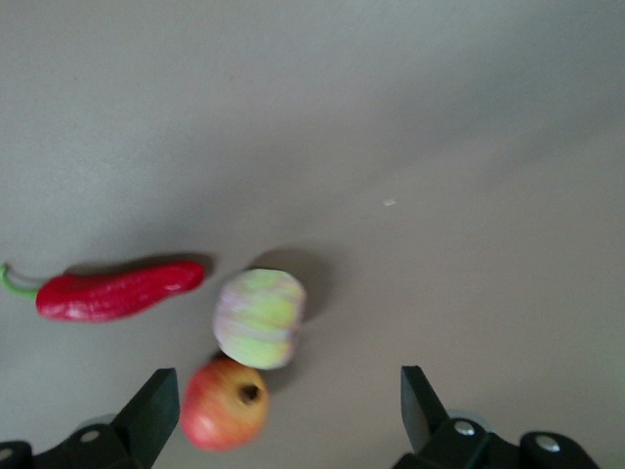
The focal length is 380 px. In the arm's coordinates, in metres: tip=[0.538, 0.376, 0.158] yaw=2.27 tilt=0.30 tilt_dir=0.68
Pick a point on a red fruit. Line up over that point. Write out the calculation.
Red fruit: pixel (225, 410)
Going straight down, the gripper lands at: (300, 228)
Offset right in the image ≈ -0.065 m
Offset up in the image ≈ -0.139 m
Image right, in the arm's axes = (cos(yaw), sin(yaw)) = (cos(2.27), sin(2.27)) = (-0.644, 0.765)
Image up, in the arm's axes = (-sin(yaw), cos(yaw)) = (-0.765, -0.644)
Move = offset right * image right + offset up * image up = -0.065 * (-0.644, 0.765) + (-0.139) * (-0.765, -0.644) = (0.148, 0.040) m
Target = tip + move = (0.538, 0.376) + (0.148, 0.040) = (0.686, 0.416) m
Distance to move = sqrt(0.148^2 + 0.040^2) = 0.153 m
Already lined up (within 0.02 m)? 0.153 >= 0.02, so no
